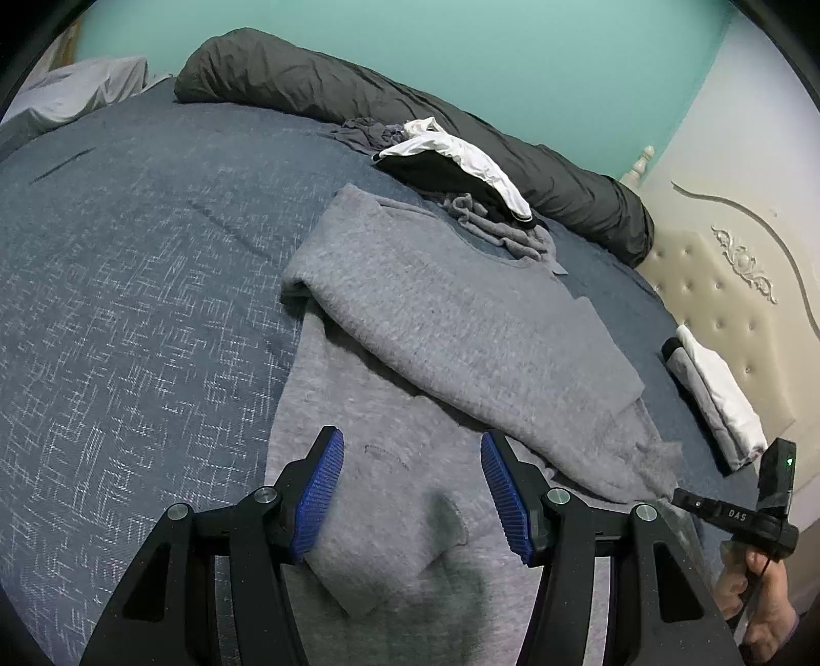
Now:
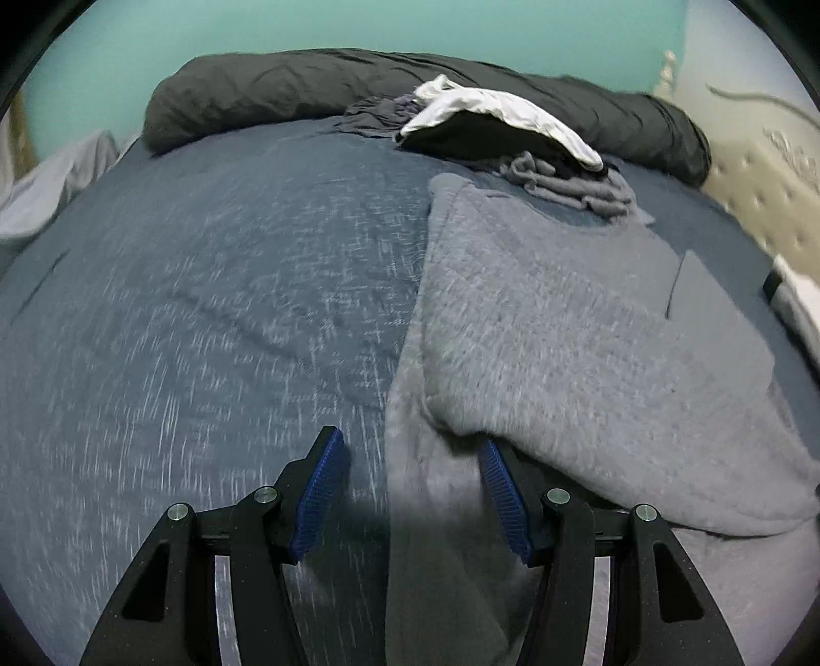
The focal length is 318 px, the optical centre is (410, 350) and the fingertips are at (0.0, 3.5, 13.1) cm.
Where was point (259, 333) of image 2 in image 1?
[248, 240]
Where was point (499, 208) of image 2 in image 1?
[428, 223]
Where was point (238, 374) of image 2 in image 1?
[230, 255]
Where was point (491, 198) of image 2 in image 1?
[423, 214]
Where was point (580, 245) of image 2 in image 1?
[481, 263]
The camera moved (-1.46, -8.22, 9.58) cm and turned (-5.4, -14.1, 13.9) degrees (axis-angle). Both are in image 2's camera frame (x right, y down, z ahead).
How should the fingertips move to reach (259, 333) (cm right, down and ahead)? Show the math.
Same point in image 1: (248, 240)
Lens distortion: too large to triangulate
Depth by eye: about 17.3 cm
Right of the camera: about -9.0 cm
Down from the camera: about -1.0 cm
Offset = (right, down, depth) - fingertips = (-9.0, -1.0, 17.3) - (0.0, 3.5, 13.1) = (-9.0, -4.5, 4.2) cm
Is that point where the fingertips would close? no
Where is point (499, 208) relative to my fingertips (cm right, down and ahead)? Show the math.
Same point in image 1: (428, 223)
Lens distortion: too large to triangulate
Depth by eye: about 27.1 cm
Right of the camera: about 8.4 cm
Down from the camera: about -13.4 cm
Offset = (right, down, depth) - fingertips = (8.4, -13.4, 27.1) - (0.0, 3.5, 13.1) = (8.4, -16.9, 14.0) cm
Is that point where the fingertips would close? no
